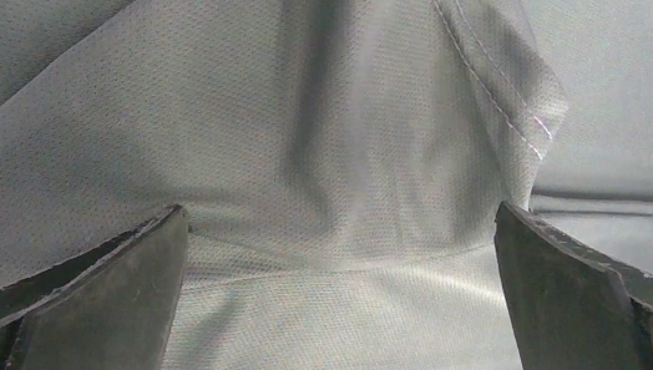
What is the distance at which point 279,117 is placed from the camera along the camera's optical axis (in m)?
0.155

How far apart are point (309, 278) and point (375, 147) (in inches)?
1.91

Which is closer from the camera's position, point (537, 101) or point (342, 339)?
point (537, 101)

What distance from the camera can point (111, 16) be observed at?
12.8 cm

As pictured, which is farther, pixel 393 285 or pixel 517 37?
pixel 393 285

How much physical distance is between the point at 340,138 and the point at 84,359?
0.298ft

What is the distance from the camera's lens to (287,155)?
0.521ft

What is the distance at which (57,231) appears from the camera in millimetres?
141

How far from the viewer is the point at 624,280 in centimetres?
9.2

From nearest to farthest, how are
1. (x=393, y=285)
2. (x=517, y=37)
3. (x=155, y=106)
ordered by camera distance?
1. (x=155, y=106)
2. (x=517, y=37)
3. (x=393, y=285)

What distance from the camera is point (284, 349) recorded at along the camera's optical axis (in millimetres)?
187

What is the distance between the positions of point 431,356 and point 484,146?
0.091 m

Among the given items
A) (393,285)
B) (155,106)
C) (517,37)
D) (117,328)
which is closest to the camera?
(117,328)

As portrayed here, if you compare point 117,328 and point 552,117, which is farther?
point 552,117

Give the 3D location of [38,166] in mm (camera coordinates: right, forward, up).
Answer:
(-70, 132, 5)

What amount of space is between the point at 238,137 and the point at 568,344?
9.7 cm

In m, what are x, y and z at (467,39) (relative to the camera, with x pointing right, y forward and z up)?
(0.045, 0.167, 0.046)

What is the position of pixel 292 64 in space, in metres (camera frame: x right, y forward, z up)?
(-0.010, 0.151, 0.034)

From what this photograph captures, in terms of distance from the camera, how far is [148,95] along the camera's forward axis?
136mm

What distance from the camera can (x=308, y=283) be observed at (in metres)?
0.181

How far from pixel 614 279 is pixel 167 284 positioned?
3.97 inches

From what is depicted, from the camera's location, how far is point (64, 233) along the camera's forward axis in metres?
0.142

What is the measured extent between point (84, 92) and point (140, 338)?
59 mm
